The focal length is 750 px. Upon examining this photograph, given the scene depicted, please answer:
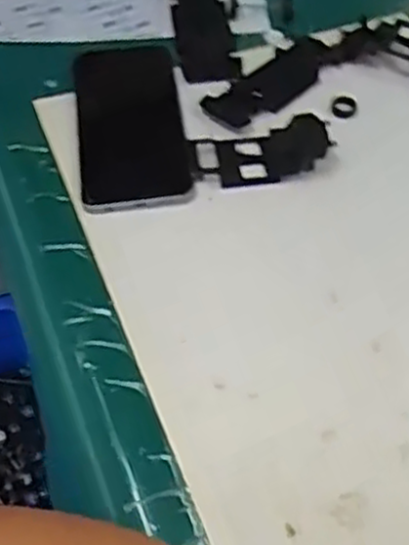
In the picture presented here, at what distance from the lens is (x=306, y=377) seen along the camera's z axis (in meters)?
0.420

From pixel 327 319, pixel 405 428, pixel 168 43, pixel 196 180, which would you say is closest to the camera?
pixel 405 428

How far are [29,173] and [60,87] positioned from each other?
0.298ft

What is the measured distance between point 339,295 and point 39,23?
13.72 inches

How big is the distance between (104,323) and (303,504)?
0.506ft

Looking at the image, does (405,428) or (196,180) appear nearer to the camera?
(405,428)

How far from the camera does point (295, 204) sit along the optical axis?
0.495 m

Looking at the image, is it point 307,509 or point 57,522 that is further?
point 307,509

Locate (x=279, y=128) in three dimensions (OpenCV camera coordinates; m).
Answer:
(0.054, -0.103, 0.536)

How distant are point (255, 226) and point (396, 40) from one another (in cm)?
20.9

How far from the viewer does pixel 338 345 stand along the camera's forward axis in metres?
0.436

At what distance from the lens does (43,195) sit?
0.518 meters

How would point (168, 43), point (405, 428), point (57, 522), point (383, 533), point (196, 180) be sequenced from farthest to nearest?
point (168, 43) > point (196, 180) > point (405, 428) > point (383, 533) > point (57, 522)

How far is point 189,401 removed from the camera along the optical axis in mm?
409

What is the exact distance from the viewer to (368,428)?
401mm

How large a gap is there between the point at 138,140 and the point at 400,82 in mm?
215

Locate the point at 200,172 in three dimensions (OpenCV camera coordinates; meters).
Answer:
(-0.002, -0.067, 0.507)

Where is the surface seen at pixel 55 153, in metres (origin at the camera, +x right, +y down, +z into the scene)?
(-0.099, -0.080, 0.521)

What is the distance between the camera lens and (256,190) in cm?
50.9

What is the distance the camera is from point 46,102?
56.5 centimetres

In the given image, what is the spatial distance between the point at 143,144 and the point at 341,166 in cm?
18.9

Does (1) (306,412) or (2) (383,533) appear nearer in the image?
(2) (383,533)

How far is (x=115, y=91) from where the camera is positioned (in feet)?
1.965
